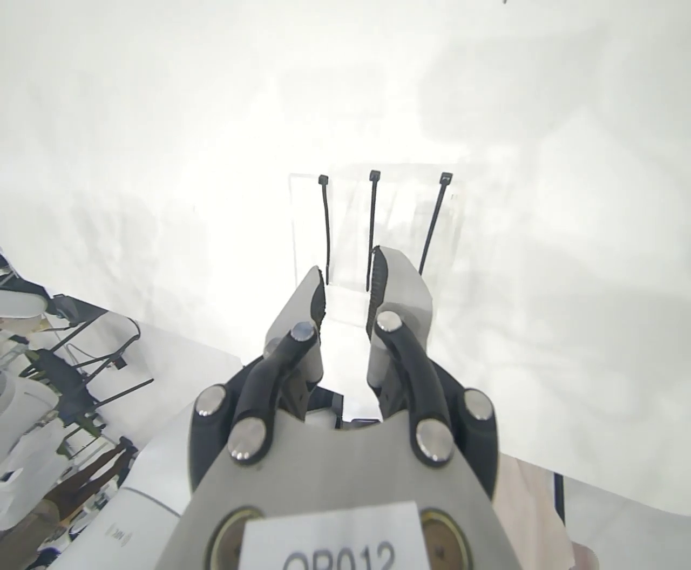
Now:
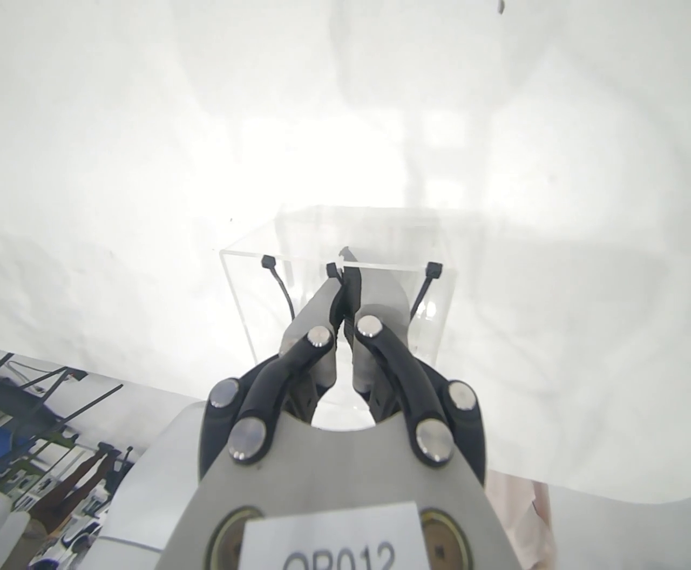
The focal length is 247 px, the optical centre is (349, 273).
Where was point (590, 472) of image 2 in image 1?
[621, 462]
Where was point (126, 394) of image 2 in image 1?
[154, 390]
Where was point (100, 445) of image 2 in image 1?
[122, 439]
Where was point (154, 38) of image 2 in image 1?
[264, 37]
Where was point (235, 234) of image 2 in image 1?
[294, 186]
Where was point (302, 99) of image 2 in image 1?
[361, 74]
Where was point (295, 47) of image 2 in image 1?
[360, 37]
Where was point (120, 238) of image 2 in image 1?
[205, 194]
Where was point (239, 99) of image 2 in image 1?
[316, 77]
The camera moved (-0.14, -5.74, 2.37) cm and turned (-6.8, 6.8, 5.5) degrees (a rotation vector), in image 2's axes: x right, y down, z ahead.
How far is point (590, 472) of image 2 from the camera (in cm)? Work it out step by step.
Same point in image 1: (621, 462)
Lens distortion: small
Without the rotation = (621, 462) rotated by (6.8, -6.8, -5.5) degrees = (561, 382)
Parallax in y = 382 - 472 = -90 px
Pixels from centre = 382 - 273 = 109 px
Depth = (focal length × move down - pixels from centre × move ahead) / parallax = (247 × (-5.74) - 109 × 2.37) / (-90) = (-1417.78 - 258.33) / (-90) = -1676.11 / (-90) = 18.6 cm
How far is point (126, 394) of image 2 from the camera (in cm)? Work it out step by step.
Same point in image 1: (154, 390)
Lens distortion: too large to triangulate
Depth ≈ 225.7 cm
